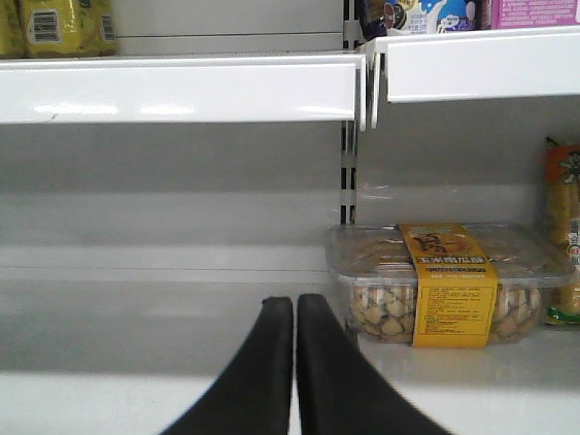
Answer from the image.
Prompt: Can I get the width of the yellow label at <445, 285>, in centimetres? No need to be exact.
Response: 7

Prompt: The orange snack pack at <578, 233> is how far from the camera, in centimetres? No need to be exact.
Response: 55

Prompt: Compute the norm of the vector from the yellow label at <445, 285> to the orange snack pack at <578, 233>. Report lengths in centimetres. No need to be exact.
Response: 18

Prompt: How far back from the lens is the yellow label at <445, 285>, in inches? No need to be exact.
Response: 19

